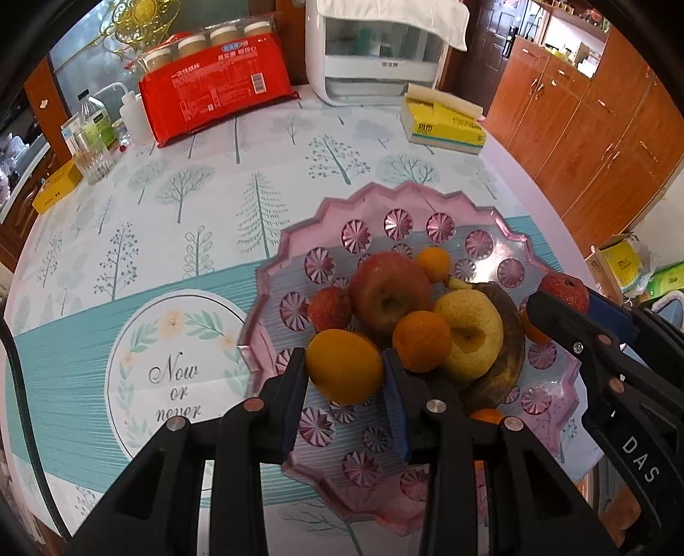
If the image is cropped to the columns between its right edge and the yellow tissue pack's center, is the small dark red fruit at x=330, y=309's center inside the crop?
No

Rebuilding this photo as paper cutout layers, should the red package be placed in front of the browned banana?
No

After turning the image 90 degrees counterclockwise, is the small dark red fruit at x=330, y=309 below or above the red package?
Above

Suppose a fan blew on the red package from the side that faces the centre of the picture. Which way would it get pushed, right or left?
Left

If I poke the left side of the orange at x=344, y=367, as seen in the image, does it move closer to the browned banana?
Yes

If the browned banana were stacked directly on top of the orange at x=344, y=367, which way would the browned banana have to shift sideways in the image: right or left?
Left

